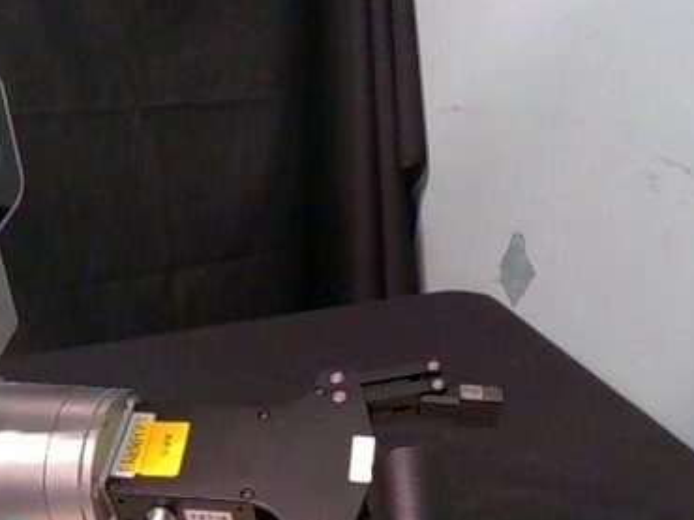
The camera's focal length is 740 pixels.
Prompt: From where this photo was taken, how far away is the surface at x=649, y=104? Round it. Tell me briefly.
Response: Depth: 20 inches.

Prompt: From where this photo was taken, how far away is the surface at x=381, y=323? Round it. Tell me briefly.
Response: Depth: 28 inches.

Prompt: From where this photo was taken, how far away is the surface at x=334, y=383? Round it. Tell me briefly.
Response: Depth: 12 inches.

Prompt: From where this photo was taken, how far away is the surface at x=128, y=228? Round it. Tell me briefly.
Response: Depth: 32 inches.

